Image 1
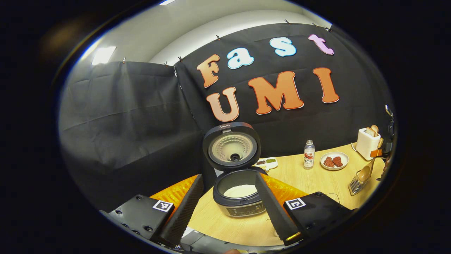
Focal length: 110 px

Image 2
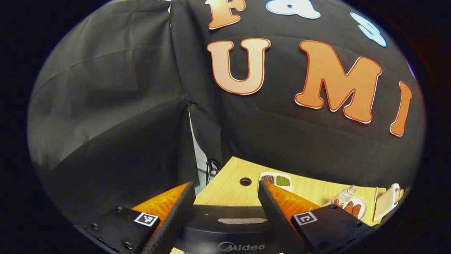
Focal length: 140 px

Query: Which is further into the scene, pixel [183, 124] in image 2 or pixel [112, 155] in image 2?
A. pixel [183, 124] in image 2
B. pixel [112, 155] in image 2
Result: A
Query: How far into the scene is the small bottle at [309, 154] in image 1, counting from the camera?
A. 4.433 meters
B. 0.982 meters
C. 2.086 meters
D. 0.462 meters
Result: D
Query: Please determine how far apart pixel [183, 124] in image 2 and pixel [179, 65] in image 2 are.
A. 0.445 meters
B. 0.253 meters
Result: A
